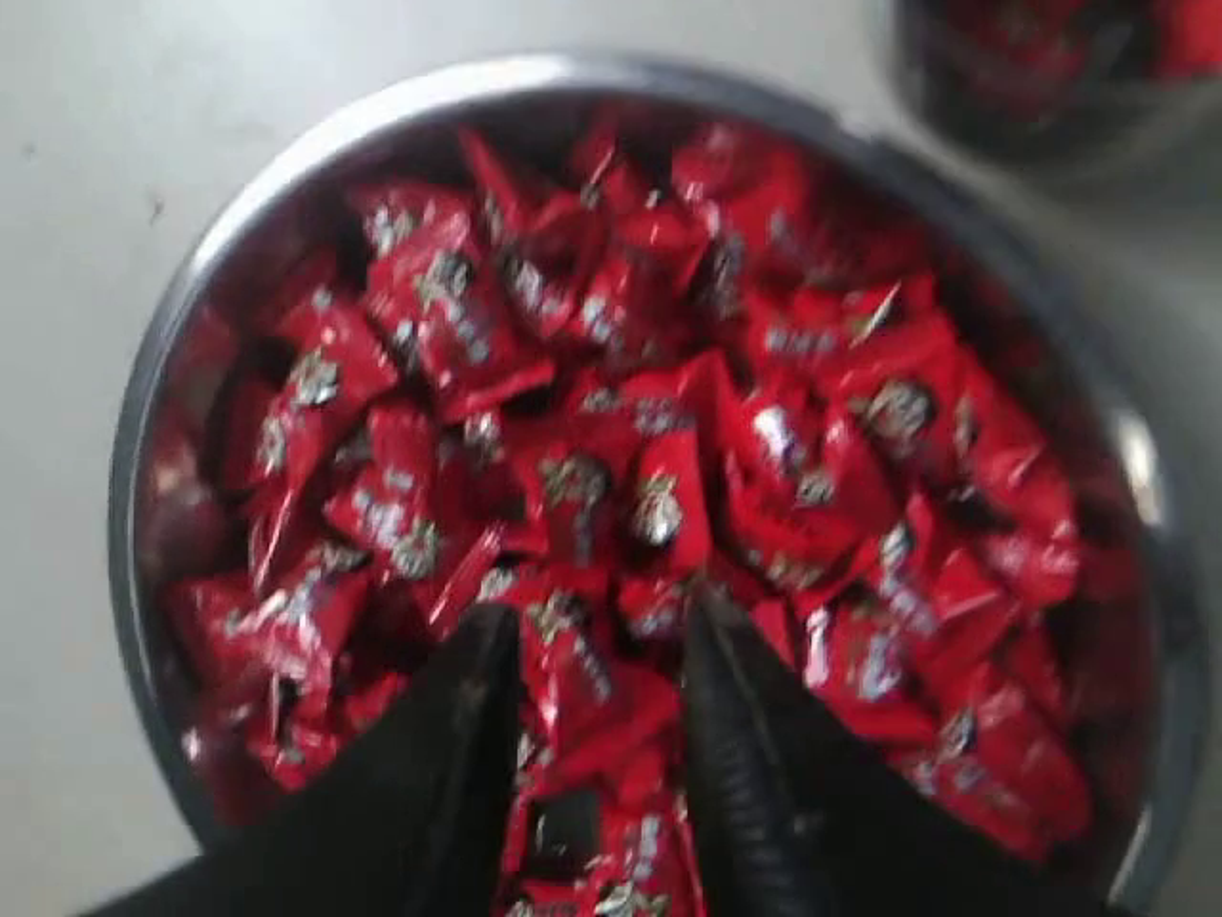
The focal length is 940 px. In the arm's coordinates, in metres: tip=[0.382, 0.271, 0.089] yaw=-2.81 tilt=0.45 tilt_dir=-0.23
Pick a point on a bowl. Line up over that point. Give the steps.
Bowl: at (1131, 648)
Where the gripper would land: (747, 530)
Offset right in the image ≈ 0.070 m
Offset up in the image ≈ -0.012 m
Image right, in the arm's axes = (cos(yaw), sin(yaw)) = (cos(-2.81), sin(-2.81)) = (-0.946, -0.326)
Image up, in the arm's axes = (-sin(yaw), cos(yaw)) = (0.326, -0.946)
Move = offset right × image right + offset up × image up = 0.070 × (-0.946, -0.326) + (-0.012) × (0.326, -0.946) = (-0.070, -0.011) m
Goal = tip + move = (0.382, 0.271) + (-0.070, -0.011) = (0.312, 0.260) m
Distance to move = √((-0.070)² + (-0.011)²) = 0.071 m
Already lined up (within 0.02 m)? 0.071 ≥ 0.02, so no
